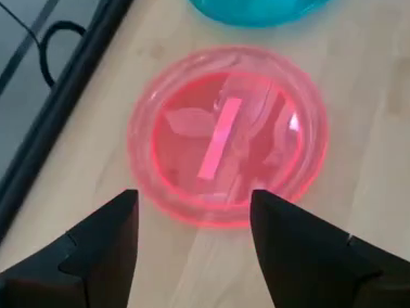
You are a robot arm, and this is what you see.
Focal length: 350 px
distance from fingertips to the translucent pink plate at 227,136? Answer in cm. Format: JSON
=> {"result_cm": 17.6}
